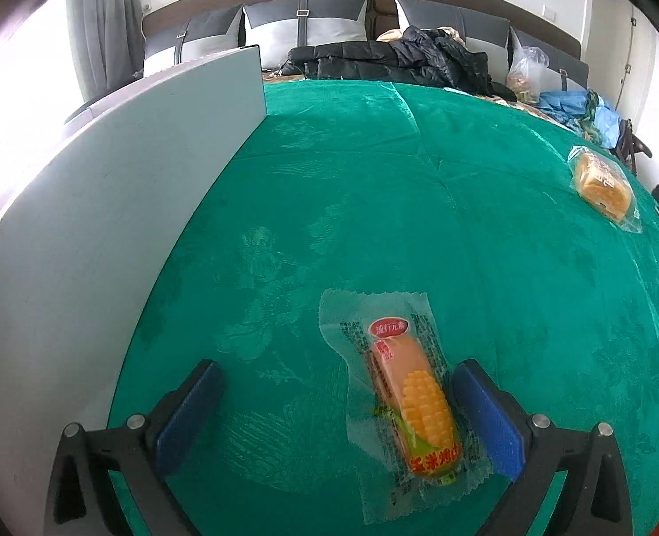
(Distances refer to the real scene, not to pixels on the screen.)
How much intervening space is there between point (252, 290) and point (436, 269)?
9.9 cm

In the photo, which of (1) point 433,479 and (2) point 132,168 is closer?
(1) point 433,479

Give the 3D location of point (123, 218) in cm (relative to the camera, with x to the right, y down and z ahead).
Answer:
(-10.7, -2.8, 11.0)

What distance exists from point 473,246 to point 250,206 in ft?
0.490

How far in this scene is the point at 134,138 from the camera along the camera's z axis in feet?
0.347

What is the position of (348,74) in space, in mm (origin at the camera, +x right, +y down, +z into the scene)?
(54, -601, 687)

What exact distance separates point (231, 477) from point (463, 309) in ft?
0.434

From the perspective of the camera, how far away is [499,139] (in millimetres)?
271

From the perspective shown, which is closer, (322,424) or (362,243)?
(322,424)

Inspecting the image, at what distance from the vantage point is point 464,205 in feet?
0.583

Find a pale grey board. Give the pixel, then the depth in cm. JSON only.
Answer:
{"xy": [112, 210], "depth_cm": 10.1}

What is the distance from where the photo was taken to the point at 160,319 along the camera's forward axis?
126mm

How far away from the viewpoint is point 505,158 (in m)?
0.235

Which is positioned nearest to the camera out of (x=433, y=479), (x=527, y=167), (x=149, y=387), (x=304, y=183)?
(x=433, y=479)

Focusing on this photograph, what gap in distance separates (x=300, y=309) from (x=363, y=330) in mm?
31

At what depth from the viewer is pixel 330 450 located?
0.088 meters

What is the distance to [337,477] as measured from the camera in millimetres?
80

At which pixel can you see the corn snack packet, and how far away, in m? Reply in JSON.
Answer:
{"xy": [406, 398], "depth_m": 0.085}

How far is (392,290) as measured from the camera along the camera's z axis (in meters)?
0.134

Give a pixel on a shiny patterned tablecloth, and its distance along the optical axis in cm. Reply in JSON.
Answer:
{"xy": [487, 228], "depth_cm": 16.3}
